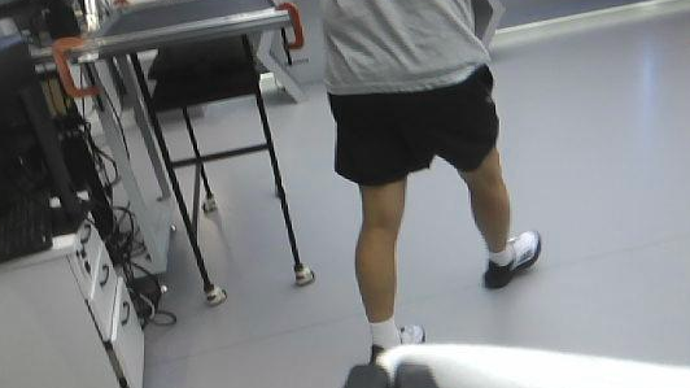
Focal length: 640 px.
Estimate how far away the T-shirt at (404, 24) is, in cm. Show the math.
Physical span ≈ 30.2 cm
Endpoints: (325, 28), (474, 22)
Span in pixels = √((474 - 325)² + (28 - 22)²) = 149 px
Depth = focal length × physical span / span in pixels = 640 × 30.2 / 149 = 129.7 cm
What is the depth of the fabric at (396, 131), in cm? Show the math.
Physical span ≈ 34.3 cm
Endpoints: (337, 141), (496, 115)
Span in pixels = √((496 - 337)² + (141 - 115)²) = 161 px
Depth = focal length × physical span / span in pixels = 640 × 34.3 / 161 = 136.3 cm
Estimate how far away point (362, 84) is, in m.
1.302
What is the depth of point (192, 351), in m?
2.038
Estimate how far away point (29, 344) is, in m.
1.591
